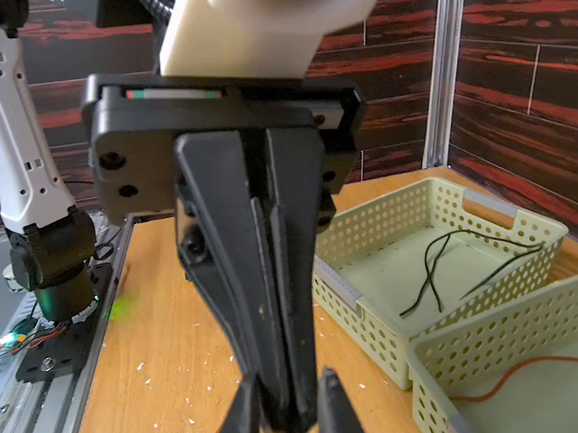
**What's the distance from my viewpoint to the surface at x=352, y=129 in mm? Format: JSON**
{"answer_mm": 151}

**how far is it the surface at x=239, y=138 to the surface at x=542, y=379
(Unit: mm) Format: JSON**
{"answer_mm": 417}

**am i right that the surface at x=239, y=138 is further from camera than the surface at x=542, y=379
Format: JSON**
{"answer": false}

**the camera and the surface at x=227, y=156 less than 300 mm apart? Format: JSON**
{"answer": true}

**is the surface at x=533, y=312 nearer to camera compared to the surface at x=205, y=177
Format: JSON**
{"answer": false}

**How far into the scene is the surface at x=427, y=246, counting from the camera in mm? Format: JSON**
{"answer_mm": 579}

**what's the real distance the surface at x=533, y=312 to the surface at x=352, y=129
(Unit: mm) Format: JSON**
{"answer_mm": 330}

